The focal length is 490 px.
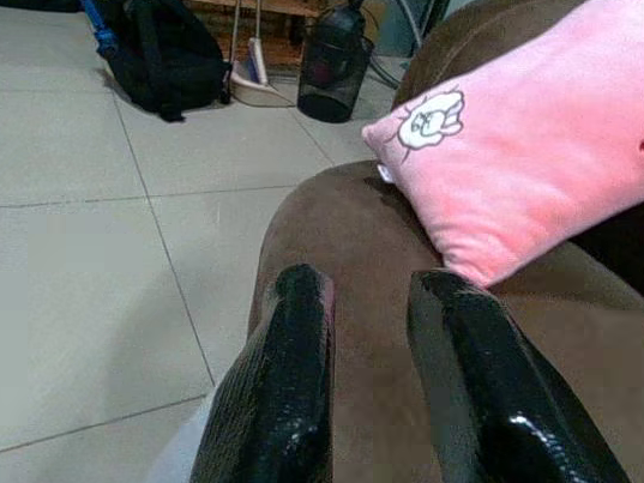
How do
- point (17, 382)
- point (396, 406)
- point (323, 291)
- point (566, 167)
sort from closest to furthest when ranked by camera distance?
point (323, 291) → point (396, 406) → point (566, 167) → point (17, 382)

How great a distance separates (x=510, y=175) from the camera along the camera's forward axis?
1.572 feet

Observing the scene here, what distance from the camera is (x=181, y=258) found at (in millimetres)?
1010

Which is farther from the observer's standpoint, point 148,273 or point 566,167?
point 148,273

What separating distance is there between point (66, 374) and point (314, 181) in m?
0.498

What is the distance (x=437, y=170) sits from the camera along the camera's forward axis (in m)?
0.509

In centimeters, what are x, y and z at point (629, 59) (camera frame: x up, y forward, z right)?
(18.2, 47.9, 30.7)

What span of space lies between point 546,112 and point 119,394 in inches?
27.96

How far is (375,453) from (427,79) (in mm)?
487

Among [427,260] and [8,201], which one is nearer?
[427,260]

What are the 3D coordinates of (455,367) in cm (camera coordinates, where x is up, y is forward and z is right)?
(-1.8, 6.8, 1.9)

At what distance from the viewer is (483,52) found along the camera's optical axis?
2.037ft

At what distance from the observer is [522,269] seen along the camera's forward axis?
1.791 feet

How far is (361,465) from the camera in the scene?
1.166ft

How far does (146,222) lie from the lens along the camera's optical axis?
107.2 cm

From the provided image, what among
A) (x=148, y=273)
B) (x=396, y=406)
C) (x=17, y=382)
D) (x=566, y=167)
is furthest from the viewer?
(x=148, y=273)

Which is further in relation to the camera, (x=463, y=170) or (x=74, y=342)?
(x=74, y=342)

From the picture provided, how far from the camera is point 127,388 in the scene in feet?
2.526

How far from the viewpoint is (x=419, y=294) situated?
9.1 centimetres

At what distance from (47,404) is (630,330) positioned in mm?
787

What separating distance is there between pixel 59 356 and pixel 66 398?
8.2 cm

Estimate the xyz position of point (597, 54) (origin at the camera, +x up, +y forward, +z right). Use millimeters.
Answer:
(191, 491, 282)

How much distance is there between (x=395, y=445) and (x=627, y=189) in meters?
0.339
